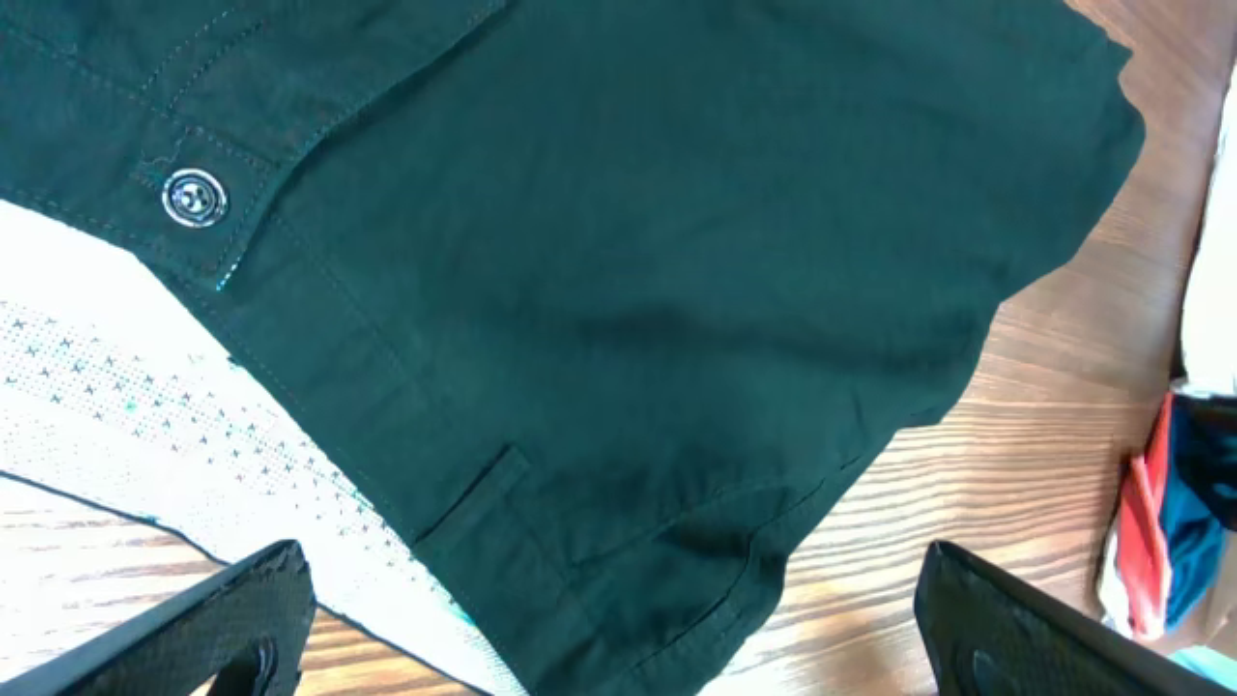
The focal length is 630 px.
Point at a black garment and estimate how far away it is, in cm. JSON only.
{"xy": [615, 252], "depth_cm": 24.5}
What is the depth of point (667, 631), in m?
0.260
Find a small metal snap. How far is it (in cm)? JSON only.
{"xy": [196, 196], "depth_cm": 17.5}
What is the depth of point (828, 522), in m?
0.341
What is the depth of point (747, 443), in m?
0.285
